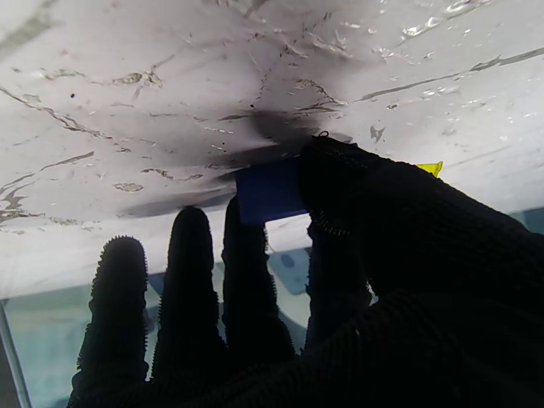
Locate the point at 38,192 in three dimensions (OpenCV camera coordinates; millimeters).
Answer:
(-70, -3, 93)

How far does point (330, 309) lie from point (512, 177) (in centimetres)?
19.4

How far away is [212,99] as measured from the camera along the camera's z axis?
0.224 feet

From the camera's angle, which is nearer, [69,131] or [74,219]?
[69,131]

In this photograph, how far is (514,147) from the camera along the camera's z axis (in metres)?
0.149

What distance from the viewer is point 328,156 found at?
8.8cm

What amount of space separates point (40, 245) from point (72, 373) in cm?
36.7

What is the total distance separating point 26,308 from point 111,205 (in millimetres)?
436

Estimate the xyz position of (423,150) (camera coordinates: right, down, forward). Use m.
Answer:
(0.063, -0.022, 0.128)

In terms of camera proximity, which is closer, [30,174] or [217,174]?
[30,174]

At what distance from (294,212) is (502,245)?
0.064m

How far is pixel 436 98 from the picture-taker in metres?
0.087

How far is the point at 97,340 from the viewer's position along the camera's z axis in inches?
4.21

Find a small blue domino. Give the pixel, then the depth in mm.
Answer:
(268, 190), 109 mm

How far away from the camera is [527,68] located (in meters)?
0.081

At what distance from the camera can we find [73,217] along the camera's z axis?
12.1 centimetres

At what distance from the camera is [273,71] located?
64mm

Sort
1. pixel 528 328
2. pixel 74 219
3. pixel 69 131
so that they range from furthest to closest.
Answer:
pixel 74 219, pixel 69 131, pixel 528 328
